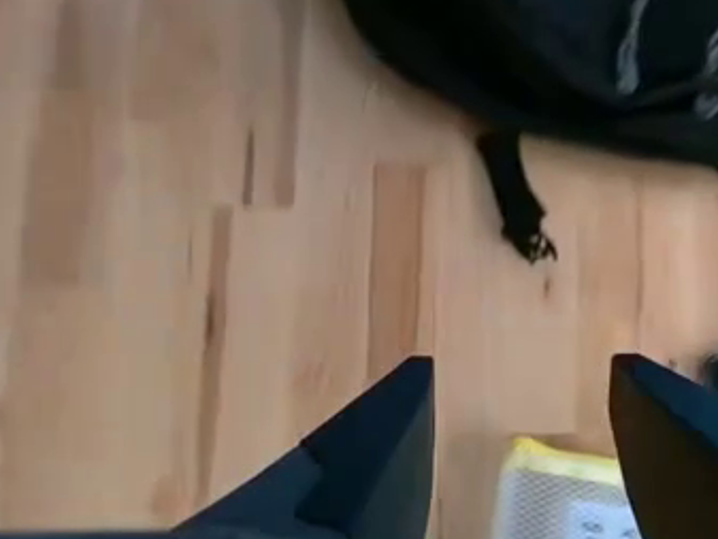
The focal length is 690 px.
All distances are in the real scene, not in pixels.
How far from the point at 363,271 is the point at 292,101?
10.4cm

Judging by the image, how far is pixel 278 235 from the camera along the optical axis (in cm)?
39.2

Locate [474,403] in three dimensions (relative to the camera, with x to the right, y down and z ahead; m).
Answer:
(0.069, 0.079, 0.403)

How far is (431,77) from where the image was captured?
387 millimetres

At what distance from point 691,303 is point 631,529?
0.494 feet

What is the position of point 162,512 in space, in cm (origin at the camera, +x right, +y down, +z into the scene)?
(-9.9, 12.5, 37.2)

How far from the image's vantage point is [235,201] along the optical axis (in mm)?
390

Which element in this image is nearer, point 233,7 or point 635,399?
point 635,399

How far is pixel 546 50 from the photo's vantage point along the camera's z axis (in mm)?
372

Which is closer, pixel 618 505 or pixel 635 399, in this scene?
pixel 635 399

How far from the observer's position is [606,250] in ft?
1.394

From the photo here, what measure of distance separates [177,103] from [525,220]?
206mm

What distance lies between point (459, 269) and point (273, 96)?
5.67 inches

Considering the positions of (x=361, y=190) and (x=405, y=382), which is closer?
(x=405, y=382)

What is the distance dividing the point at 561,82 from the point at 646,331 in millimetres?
170

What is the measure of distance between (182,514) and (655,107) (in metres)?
0.347

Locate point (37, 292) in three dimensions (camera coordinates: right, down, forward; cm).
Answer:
(-15.8, 1.2, 37.1)

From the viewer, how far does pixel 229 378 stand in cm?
38.2

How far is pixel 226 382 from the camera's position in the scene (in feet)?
1.252

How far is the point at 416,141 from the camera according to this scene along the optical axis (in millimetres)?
410

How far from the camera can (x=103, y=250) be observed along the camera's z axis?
0.378m
